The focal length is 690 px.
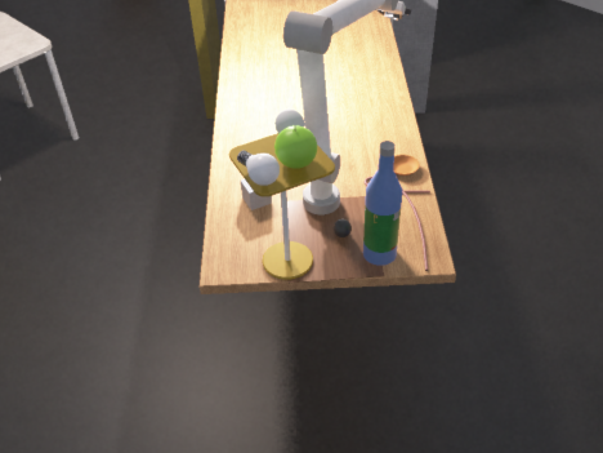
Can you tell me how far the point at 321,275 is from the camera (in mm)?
1511

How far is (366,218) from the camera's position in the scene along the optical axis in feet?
4.799

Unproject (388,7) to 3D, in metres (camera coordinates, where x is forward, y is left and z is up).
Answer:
(1.578, -0.198, 0.497)

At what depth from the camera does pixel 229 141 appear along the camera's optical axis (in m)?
1.878

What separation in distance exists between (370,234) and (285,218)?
0.612 feet

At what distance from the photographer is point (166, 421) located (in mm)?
2050

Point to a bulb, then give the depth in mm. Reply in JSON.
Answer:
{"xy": [259, 167], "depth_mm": 1251}

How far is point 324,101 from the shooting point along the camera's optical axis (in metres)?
1.427

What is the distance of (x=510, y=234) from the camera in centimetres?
257.4

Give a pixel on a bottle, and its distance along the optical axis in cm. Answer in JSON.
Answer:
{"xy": [383, 211], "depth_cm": 141.5}

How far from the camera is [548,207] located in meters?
2.676

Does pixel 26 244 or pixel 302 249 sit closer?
pixel 302 249

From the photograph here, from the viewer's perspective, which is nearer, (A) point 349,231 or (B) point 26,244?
(A) point 349,231

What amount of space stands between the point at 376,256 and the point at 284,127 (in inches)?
14.22

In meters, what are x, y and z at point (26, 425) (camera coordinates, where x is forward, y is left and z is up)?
(2.057, 0.818, -0.591)

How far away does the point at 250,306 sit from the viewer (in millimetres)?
2361

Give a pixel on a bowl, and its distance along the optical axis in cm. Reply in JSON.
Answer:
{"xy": [405, 164], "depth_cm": 177.7}

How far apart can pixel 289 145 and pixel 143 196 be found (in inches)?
64.45

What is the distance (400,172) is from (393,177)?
1.230ft
